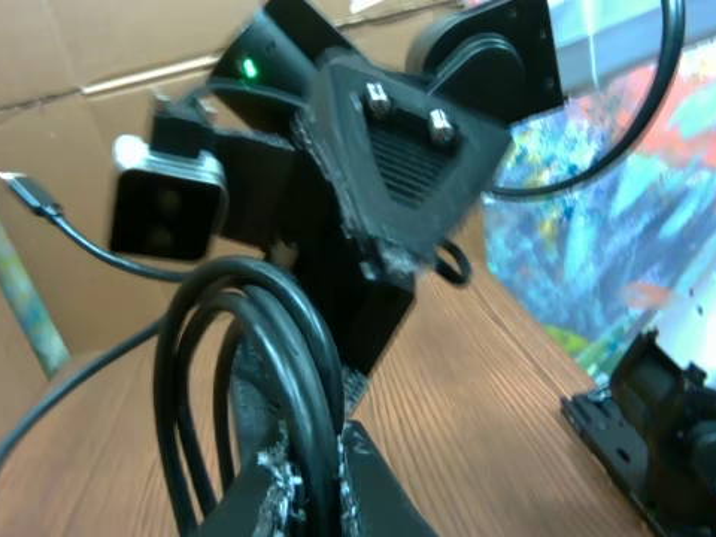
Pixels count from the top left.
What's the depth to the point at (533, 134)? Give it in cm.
85.6 centimetres

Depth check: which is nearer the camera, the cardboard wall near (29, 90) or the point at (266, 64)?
the point at (266, 64)

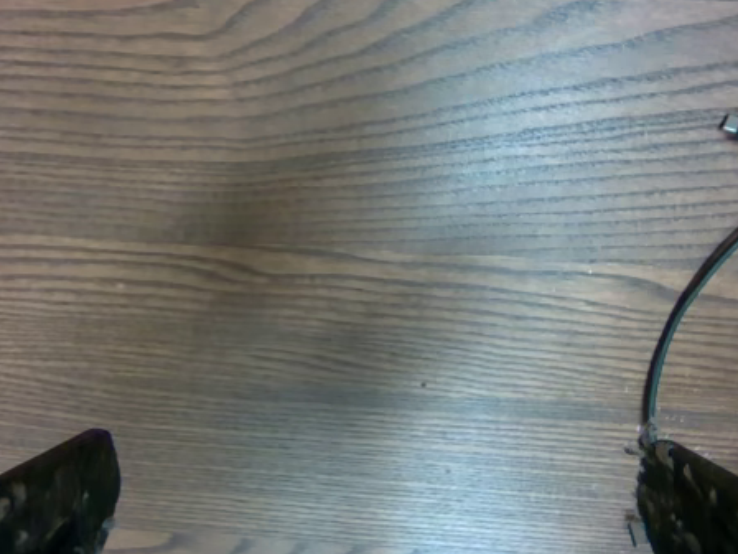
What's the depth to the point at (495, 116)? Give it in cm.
24.6 centimetres

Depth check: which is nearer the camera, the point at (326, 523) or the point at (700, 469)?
the point at (700, 469)

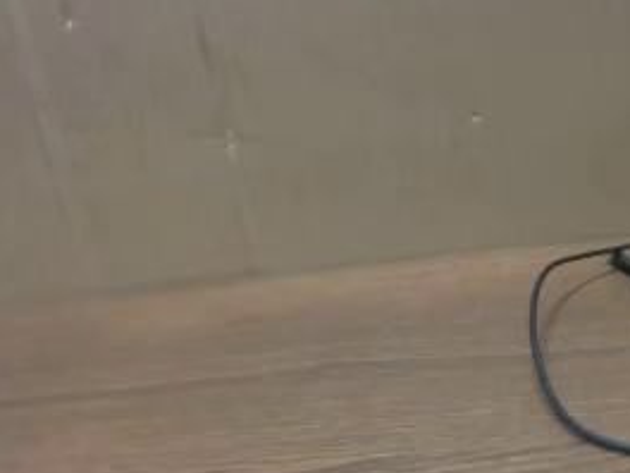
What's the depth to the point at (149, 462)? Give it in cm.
44.3 centimetres

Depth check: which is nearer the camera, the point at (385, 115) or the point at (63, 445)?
the point at (63, 445)

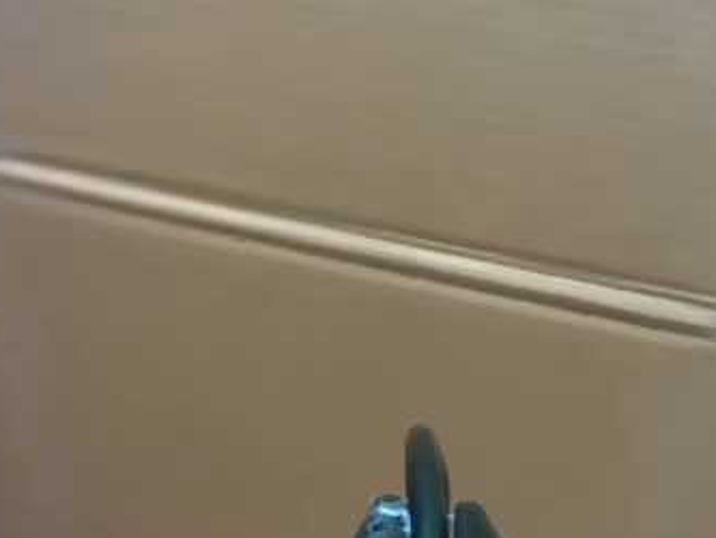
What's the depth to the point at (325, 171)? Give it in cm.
32.0 centimetres

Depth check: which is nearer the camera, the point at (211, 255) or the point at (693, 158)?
the point at (693, 158)

